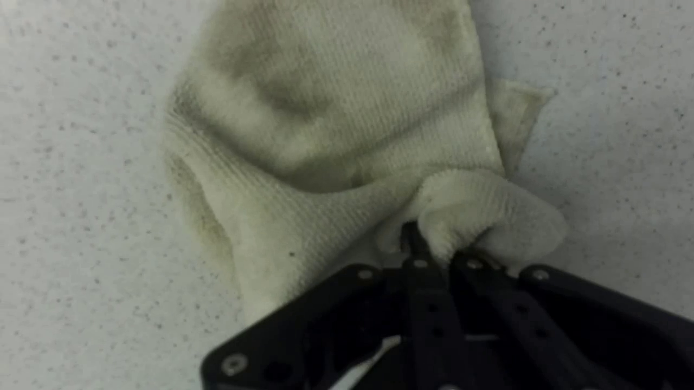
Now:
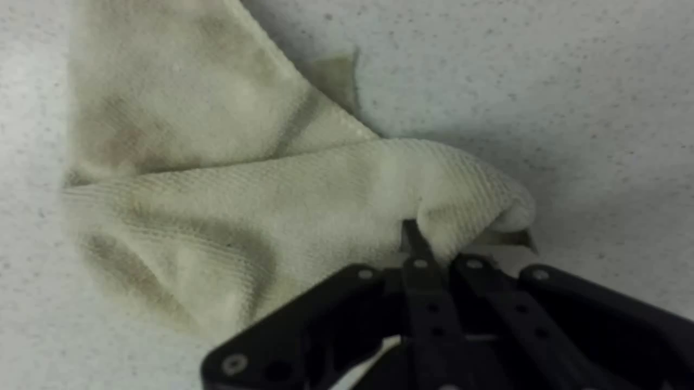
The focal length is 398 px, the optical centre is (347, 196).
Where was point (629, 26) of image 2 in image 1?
out of view
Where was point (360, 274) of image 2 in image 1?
on the gripper
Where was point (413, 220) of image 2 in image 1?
moved
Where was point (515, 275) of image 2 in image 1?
on the gripper
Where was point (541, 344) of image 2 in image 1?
on the gripper
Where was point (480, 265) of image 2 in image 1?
on the gripper
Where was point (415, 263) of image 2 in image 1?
on the gripper
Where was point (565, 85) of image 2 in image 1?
out of view
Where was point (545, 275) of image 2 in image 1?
on the gripper
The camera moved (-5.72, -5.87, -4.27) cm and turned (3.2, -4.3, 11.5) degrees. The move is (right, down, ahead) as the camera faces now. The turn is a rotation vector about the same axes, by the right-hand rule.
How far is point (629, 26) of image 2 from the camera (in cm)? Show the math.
In image 1: out of view, so can't triangulate
Depth by eye ≈ 17.7 cm
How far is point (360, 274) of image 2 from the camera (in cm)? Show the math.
In image 1: it moves with the camera, so can't triangulate
Depth by eye ≈ 12.0 cm
